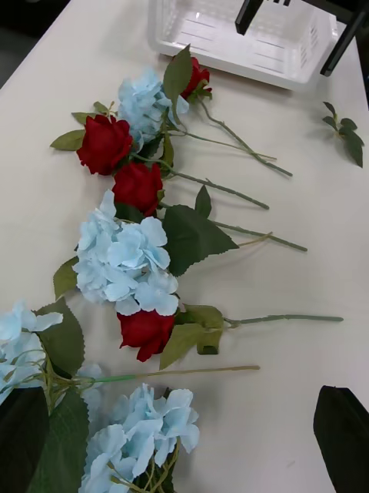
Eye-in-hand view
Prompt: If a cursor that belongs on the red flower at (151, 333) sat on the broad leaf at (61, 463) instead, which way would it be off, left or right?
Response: left

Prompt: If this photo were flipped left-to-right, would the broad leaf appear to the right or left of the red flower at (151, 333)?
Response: right

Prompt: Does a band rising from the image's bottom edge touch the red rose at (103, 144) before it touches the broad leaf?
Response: no

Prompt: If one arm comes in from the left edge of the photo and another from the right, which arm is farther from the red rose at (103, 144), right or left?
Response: right

